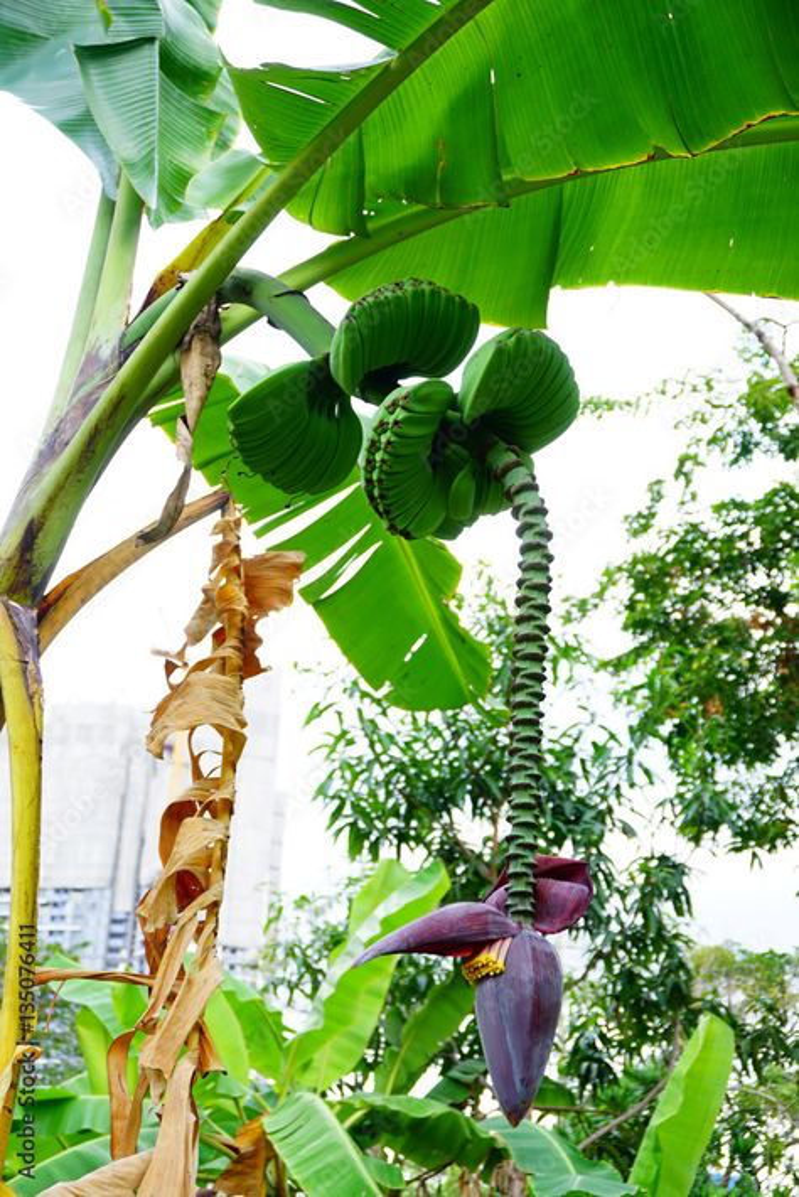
Q1. Say how far the flower stem at pixel (525, 673) is from the point at (285, 417). Tell me briefly.
A1. Roughly 1.12 m in a straight line.

Q2. Guess how far the point at (508, 1003) is from the lens. Tell me briefly.
A2. I'd say 1.96 m.

Q3. Measure the purple banana flower bract at pixel (506, 971) to the point at (174, 907), straight line. Tell me briefly.
A3. Roughly 0.97 m in a straight line.

Q4. Tell me how far into the scene the flower stem at pixel (525, 673) sits, measured from the camera. Tell me briefly.
A4. The camera is 2.01 m from the flower stem at pixel (525, 673).

Q5. What distance is the purple banana flower bract at pixel (506, 971) from the camera at? Tell me briefly.
A5. Its depth is about 1.96 m.

Q6. How far back from the lens is the point at (174, 907)? Tell me briefly.
A6. The point at (174, 907) sits about 2.79 m away.

